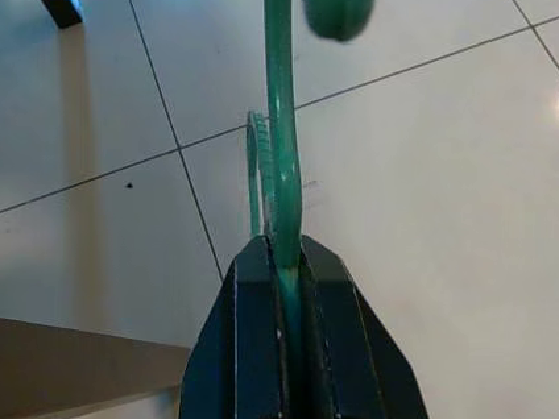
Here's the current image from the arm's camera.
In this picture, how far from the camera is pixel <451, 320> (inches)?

~26.9 inches.

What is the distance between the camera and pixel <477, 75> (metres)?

~0.814 metres.

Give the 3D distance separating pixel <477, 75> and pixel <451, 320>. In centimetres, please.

~37.1 centimetres.

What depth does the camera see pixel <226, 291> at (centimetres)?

~8.5 centimetres.

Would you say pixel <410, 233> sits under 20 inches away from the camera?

Nope.

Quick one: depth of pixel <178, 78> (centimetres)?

~81.3 centimetres.

